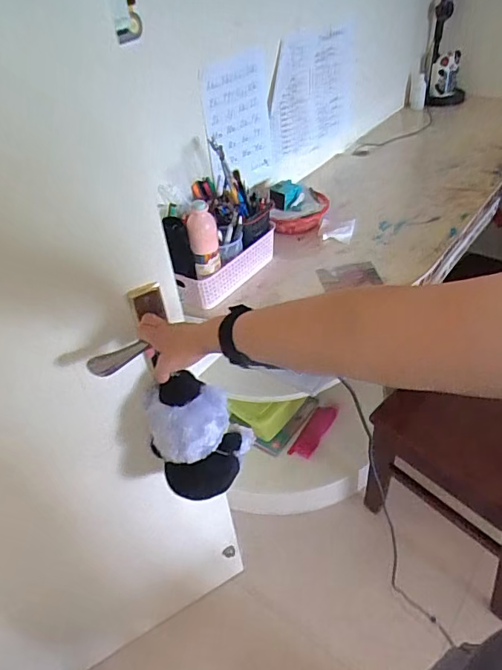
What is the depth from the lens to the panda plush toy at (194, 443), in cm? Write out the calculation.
Edge pixels: (189, 371), (189, 500)
Physical size across the line of sight: about 21.1 cm
Size in the image = 500 - 371 = 129 px
Focal length: about 480 px
Depth = focal length * physical size / size in the image = 480 * 21.1 / 129 = 78.5 cm
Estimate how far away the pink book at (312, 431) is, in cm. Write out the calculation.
Edge pixels: (332, 405), (298, 455)
Physical size across the line of sight: about 19.4 cm
Size in the image = sqrt((332 - 298)^2 + (455 - 405)^2) = 60 px
Depth = focal length * physical size / size in the image = 480 * 19.4 / 60 = 155.2 cm
